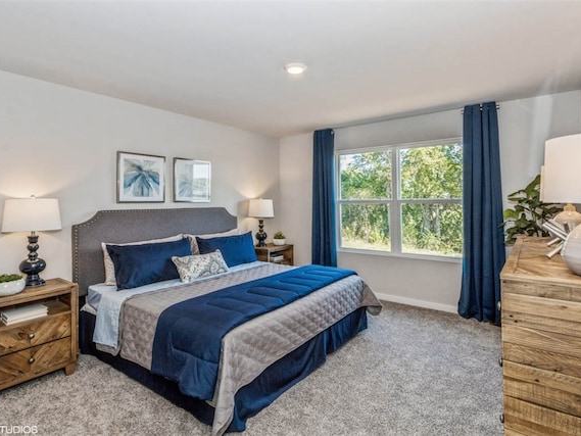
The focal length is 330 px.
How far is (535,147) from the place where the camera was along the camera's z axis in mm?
3543

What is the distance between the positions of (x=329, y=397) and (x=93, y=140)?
3.05 metres

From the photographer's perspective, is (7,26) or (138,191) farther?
(138,191)

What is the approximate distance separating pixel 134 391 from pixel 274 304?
117 centimetres

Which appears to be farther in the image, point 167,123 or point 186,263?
point 167,123

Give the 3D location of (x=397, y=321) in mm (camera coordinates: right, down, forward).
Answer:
(1185, 1142, 3724)

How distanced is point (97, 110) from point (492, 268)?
4.36 metres

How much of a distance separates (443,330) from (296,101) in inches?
110

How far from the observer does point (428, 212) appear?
13.8 feet

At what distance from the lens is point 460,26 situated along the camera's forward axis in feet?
6.73

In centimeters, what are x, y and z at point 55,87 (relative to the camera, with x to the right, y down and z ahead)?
(-206, -115, 288)

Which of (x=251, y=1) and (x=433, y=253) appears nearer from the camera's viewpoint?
(x=251, y=1)

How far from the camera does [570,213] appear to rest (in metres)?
2.01

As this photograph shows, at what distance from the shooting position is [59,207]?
2.91 meters

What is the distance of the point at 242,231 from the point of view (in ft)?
15.6

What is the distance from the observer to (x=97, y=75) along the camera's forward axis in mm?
2690

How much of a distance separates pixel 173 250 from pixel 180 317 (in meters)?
1.20

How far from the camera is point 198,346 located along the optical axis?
197 centimetres

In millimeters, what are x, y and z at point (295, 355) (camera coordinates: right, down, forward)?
(37, 1021, 2472)

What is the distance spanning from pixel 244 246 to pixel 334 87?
2.01 meters

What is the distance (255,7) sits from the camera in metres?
1.80

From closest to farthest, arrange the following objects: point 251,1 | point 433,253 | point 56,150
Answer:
point 251,1
point 56,150
point 433,253

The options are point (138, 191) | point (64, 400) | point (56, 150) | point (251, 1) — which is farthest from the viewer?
point (138, 191)
